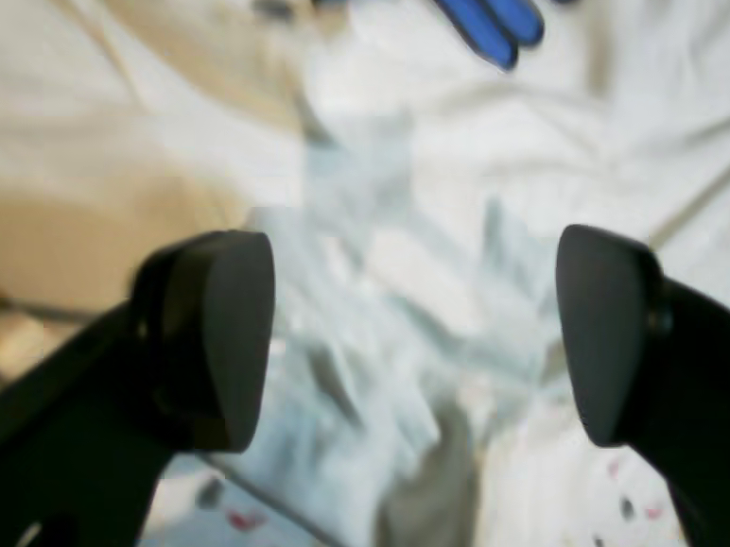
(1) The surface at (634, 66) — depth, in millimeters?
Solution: 218 millimeters.
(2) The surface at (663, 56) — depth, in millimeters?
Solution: 223 millimeters.
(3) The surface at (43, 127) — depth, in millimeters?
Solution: 157 millimeters.
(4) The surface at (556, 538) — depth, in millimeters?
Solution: 206 millimeters.
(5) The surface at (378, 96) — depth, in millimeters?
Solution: 185 millimeters.
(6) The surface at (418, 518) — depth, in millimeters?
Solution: 187 millimeters.
